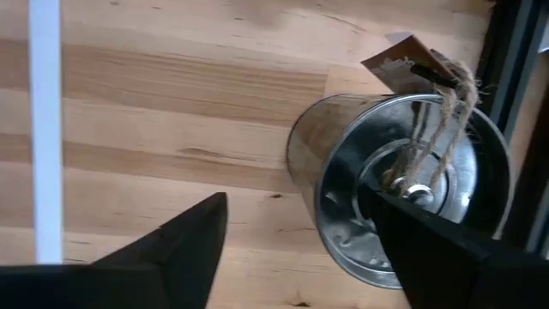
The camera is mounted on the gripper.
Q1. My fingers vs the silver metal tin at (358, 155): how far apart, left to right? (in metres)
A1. It comes to 0.017 metres right.

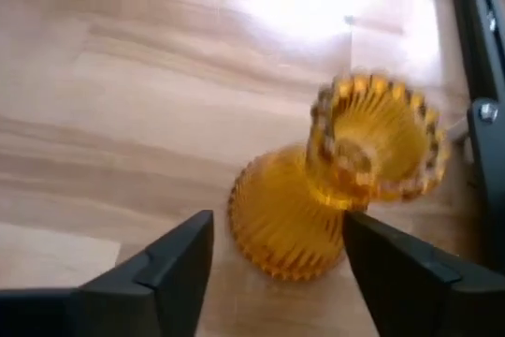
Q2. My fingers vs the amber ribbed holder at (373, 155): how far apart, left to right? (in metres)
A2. It comes to 0.025 metres right.

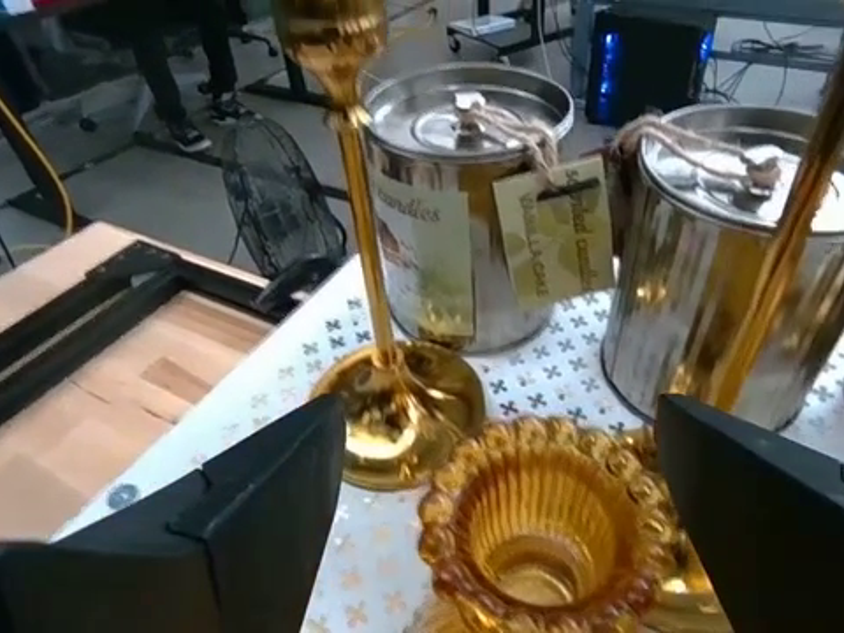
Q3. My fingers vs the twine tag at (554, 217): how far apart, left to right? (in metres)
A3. It comes to 0.019 metres right.

